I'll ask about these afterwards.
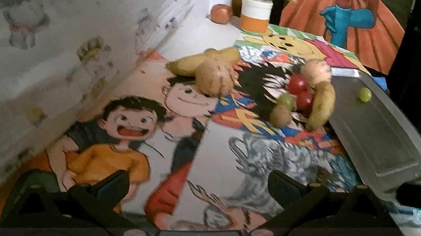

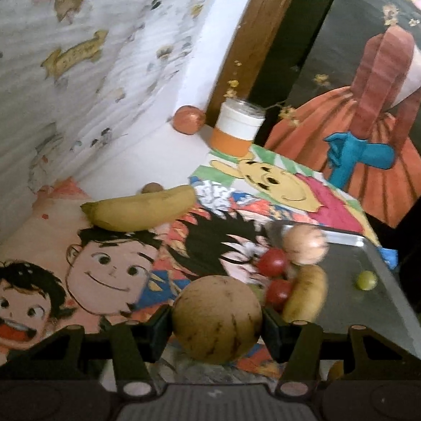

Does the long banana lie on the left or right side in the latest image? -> left
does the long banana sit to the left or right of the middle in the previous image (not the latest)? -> right
